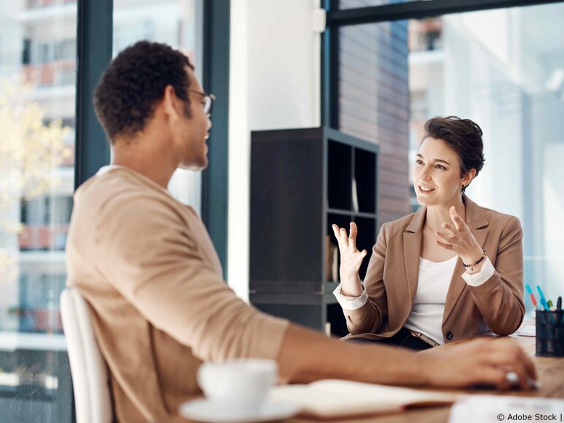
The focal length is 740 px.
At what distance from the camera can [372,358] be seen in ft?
3.76

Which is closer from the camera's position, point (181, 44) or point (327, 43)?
point (181, 44)

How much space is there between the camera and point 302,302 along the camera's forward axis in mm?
4081

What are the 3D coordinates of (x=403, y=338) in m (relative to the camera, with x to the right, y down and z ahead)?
(0.41, 0.42, 2.45)

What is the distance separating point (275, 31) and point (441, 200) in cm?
236

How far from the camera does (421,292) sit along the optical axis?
250 centimetres

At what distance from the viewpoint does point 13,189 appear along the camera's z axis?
2.80m

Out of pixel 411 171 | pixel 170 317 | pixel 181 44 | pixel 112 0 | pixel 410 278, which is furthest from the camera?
pixel 411 171

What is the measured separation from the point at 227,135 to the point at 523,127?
1.90m

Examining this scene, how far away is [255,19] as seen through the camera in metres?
4.46

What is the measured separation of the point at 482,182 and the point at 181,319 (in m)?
3.93

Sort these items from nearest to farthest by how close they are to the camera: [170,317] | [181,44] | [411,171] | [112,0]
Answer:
[170,317]
[112,0]
[181,44]
[411,171]

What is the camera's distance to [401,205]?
507 cm

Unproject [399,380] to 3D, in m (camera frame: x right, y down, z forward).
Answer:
(0.18, 0.27, 1.15)

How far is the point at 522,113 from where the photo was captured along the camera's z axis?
4.69 m

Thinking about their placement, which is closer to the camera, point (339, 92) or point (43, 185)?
point (43, 185)

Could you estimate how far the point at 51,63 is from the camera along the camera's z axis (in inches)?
121

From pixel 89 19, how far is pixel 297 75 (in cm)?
181

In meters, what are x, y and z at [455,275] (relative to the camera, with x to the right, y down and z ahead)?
(0.58, 0.21, 2.45)

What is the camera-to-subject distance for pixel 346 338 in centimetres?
228

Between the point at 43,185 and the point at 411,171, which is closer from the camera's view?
the point at 43,185

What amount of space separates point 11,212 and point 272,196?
170 cm

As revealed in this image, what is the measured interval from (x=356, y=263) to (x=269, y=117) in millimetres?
2477
